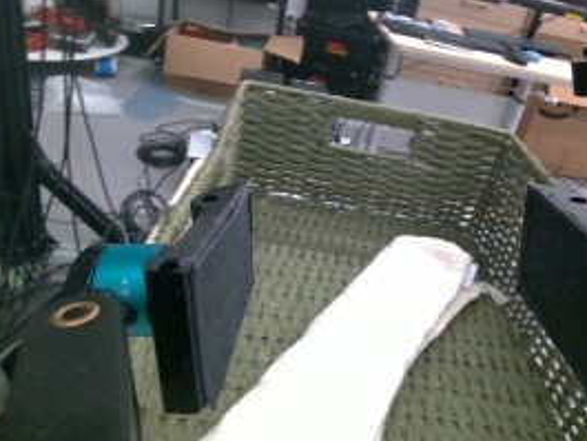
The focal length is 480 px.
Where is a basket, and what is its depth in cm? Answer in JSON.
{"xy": [492, 404], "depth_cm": 31.7}
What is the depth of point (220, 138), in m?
0.327
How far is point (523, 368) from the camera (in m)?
0.349
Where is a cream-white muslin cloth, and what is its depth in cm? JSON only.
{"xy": [311, 415], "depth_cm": 25.9}
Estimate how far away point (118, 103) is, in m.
2.317
